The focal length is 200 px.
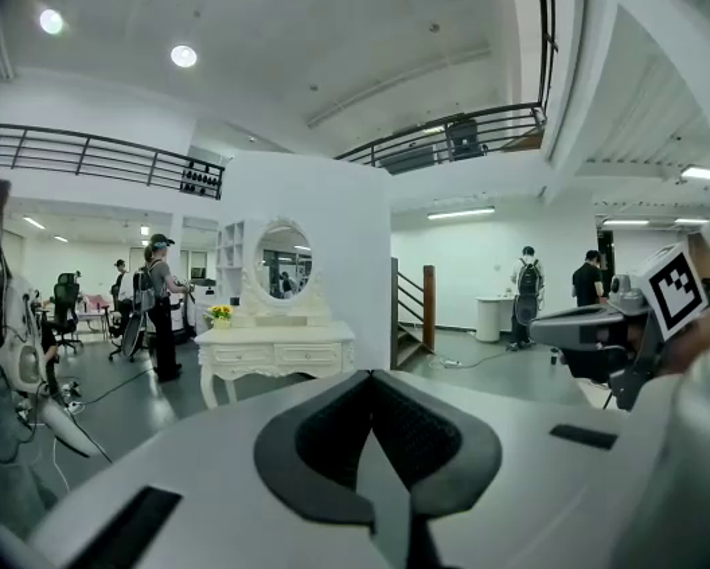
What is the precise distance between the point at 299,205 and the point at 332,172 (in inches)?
20.16

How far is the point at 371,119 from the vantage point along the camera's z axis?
5018mm

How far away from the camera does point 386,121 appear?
5.10 meters

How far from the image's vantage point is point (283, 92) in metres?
3.75

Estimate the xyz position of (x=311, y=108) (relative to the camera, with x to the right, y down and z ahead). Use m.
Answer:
(-1.300, -4.887, 4.496)

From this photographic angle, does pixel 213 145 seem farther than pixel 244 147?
No

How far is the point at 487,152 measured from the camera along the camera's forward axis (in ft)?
7.87

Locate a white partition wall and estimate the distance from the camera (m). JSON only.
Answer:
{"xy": [342, 242], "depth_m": 1.768}

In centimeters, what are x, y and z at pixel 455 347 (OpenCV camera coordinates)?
(154.1, 100.2, 288.6)

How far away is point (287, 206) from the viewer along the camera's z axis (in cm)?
219.8

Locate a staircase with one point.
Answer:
(409, 316)

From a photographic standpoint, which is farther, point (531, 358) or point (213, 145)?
point (213, 145)

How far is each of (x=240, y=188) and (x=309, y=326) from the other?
2826mm

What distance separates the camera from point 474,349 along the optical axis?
9.042 ft

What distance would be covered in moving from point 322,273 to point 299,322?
0.41 m

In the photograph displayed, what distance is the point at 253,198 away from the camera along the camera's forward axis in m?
2.61

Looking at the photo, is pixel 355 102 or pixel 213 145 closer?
pixel 213 145

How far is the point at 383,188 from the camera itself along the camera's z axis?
1.59 meters

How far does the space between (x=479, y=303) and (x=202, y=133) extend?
6984mm
